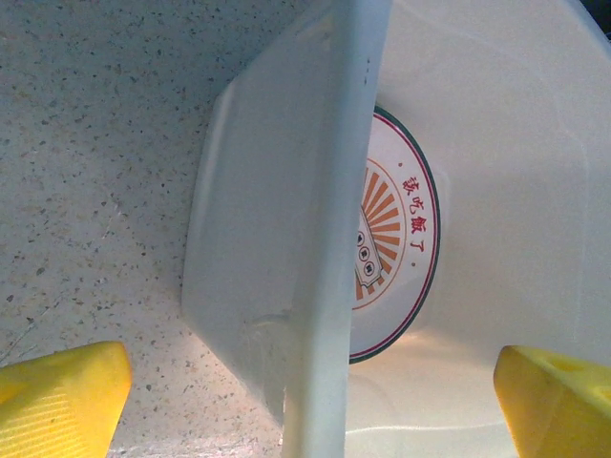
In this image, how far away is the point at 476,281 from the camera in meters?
0.379

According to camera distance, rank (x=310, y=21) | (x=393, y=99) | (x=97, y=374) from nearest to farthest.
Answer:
1. (x=97, y=374)
2. (x=310, y=21)
3. (x=393, y=99)

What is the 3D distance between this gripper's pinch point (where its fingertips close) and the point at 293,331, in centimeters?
0.9

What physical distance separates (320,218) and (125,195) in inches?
6.87

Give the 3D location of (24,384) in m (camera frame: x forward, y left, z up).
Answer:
(0.070, 0.053, -0.029)

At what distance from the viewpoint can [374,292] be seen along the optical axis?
0.283 m

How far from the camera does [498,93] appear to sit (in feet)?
0.843

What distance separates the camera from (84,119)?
21.2 cm

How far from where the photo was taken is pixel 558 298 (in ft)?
1.054

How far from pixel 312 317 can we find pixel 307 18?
0.100m

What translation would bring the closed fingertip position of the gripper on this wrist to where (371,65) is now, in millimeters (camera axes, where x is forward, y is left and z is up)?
(4, -16, 77)

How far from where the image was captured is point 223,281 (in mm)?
178

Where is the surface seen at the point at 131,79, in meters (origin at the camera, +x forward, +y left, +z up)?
(0.226, 0.107, 0.091)

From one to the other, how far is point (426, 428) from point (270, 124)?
16.0 centimetres

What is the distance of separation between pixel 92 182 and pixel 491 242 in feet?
1.153

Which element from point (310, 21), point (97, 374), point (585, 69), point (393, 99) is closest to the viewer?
point (97, 374)

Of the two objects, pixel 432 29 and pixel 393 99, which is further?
pixel 393 99

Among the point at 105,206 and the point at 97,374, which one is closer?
the point at 97,374

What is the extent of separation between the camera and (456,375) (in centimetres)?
30.3

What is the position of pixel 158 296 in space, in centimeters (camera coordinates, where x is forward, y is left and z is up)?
(23.8, 9.5, -4.4)

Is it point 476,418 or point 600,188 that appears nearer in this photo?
point 476,418

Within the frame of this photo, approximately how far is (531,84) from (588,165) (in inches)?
4.63

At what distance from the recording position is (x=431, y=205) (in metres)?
0.303

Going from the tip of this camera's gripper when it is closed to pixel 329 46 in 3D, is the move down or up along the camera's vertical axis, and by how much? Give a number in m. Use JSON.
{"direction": "up", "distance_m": 0.085}

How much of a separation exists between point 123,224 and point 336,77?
0.179 m

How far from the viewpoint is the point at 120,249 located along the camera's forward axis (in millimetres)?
225

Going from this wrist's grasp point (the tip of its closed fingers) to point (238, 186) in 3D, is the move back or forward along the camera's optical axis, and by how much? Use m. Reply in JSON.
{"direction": "forward", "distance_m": 0.084}
